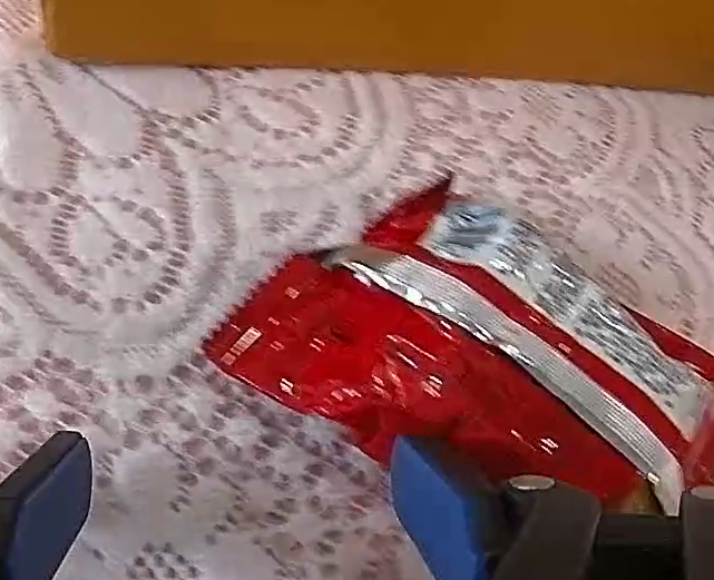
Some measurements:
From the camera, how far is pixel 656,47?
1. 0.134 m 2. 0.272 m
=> 2.
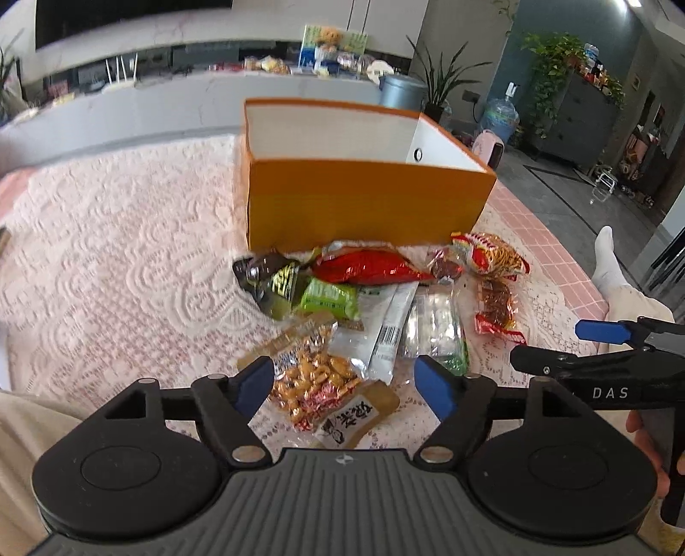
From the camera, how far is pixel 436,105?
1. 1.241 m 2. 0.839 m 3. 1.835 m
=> 3.
